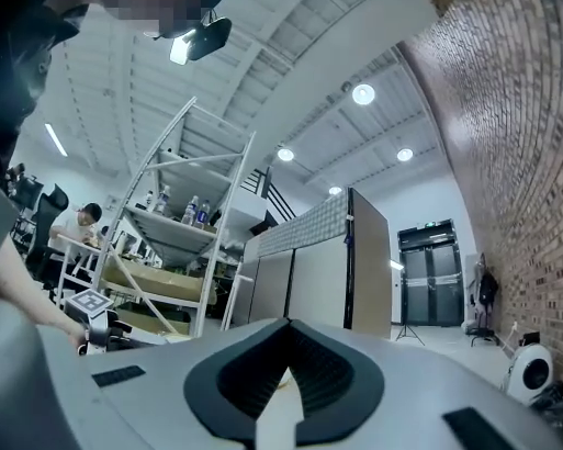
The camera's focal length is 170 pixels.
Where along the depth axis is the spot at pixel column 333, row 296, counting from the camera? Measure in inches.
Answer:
Depth: 50.7 in.
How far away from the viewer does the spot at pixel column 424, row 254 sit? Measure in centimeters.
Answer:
418.0 cm, roughly.
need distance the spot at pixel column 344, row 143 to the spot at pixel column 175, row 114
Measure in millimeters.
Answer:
Roughly 5159 mm.
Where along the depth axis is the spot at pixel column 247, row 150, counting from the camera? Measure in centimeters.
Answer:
The spot at pixel column 247, row 150 sits about 125.5 cm away.
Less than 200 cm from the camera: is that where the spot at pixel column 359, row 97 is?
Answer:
no
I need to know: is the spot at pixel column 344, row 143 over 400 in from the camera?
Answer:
no
